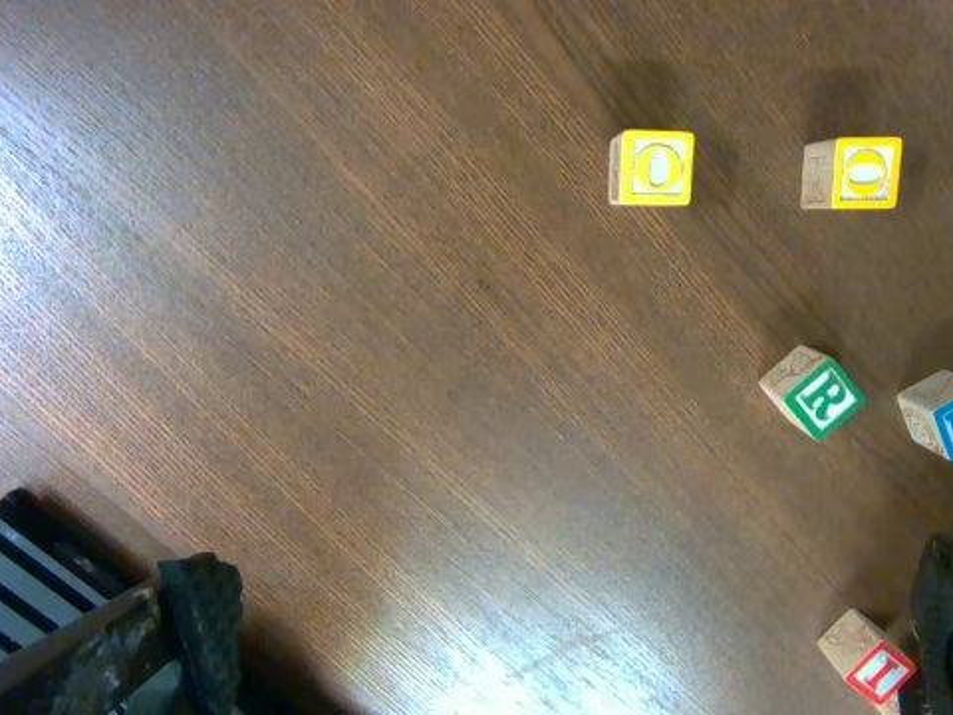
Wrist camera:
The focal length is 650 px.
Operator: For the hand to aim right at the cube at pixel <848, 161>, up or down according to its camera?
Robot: up
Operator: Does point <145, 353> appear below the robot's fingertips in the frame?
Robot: no
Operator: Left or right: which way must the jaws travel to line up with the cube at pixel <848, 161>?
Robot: right
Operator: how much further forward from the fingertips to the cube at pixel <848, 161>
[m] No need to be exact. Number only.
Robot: 0.22
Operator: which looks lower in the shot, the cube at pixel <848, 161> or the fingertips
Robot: the fingertips
